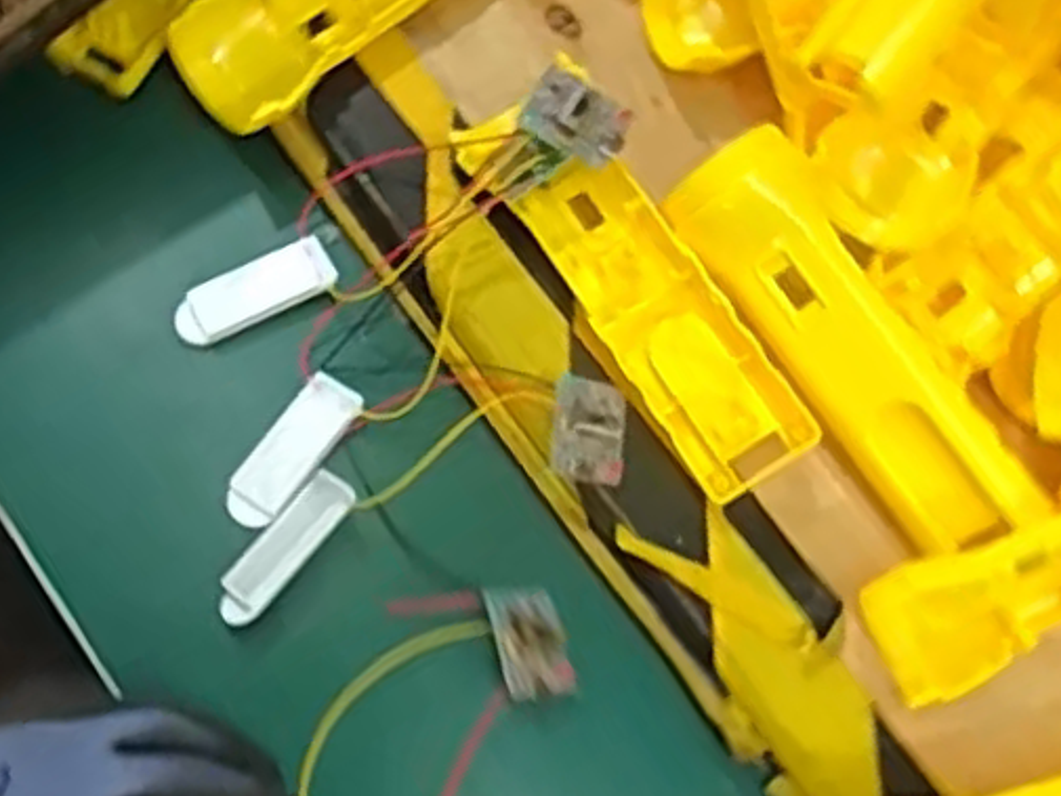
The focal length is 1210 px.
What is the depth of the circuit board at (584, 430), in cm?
41.1
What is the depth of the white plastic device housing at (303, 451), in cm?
41.7
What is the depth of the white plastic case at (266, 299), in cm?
43.5
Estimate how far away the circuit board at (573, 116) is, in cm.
41.4
